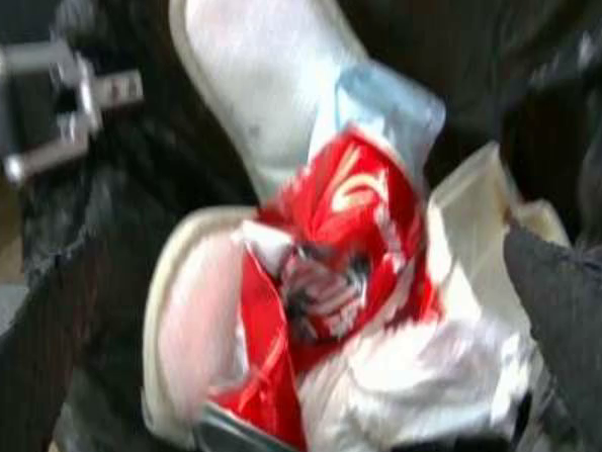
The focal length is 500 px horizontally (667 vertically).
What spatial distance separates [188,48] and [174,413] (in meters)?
0.151

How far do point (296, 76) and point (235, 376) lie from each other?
0.449ft

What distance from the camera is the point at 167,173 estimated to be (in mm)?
287

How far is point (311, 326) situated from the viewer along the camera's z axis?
0.706ft

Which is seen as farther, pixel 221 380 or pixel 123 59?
pixel 123 59

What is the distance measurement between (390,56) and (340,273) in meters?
0.126

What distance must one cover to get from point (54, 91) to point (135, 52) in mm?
66

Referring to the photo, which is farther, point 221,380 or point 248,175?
point 248,175

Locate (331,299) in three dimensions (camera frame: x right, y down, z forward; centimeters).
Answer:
(1.3, 2.4, 21.1)

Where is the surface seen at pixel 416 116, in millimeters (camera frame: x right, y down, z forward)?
(62, -44, 272)

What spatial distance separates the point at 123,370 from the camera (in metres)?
0.218

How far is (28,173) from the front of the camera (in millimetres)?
200

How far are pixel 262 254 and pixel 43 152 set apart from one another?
99 mm

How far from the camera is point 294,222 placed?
206 mm

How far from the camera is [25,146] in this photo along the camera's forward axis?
196 millimetres

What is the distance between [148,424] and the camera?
194mm

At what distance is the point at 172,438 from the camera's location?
20.1 cm

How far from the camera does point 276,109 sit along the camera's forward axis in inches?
11.37

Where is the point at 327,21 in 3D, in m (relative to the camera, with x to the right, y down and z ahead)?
(0.014, -0.084, 0.277)

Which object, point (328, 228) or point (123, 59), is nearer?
point (328, 228)

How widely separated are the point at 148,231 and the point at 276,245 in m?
0.099
